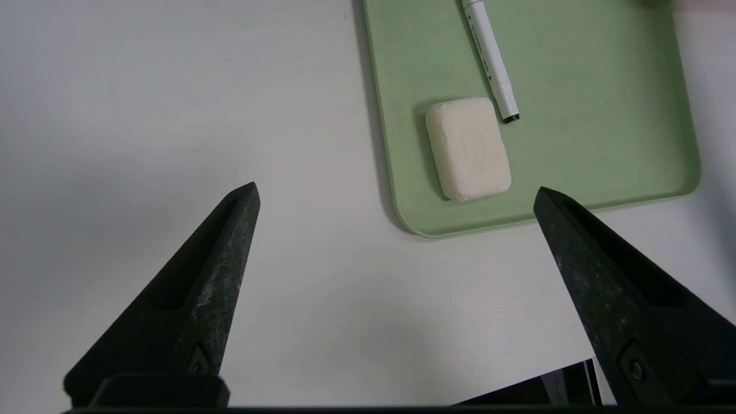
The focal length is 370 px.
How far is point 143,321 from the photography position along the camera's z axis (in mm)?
72

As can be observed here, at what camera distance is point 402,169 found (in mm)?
320

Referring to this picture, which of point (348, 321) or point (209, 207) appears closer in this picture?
point (209, 207)

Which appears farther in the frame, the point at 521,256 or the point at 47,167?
the point at 521,256

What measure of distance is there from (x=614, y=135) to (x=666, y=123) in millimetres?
85

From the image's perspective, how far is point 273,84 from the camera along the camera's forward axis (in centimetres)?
29.7

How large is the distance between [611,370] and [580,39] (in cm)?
42.1

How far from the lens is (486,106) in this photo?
12.65 inches

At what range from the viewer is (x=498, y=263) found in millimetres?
340

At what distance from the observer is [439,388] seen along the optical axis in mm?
311

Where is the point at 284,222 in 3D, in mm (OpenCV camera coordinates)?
(-64, 10, 289)

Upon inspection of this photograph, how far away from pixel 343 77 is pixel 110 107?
6.93 inches

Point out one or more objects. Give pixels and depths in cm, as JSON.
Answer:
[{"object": "marker", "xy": [490, 61], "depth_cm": 34.5}, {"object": "soap bar", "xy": [468, 148], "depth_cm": 31.0}]

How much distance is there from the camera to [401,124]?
32.4 cm

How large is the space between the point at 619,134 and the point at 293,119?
13.74 inches

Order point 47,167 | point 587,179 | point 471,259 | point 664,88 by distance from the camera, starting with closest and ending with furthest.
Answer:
point 47,167 → point 471,259 → point 587,179 → point 664,88

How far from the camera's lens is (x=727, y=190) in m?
0.444

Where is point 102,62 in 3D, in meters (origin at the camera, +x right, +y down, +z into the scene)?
(-0.189, -0.105, 0.262)
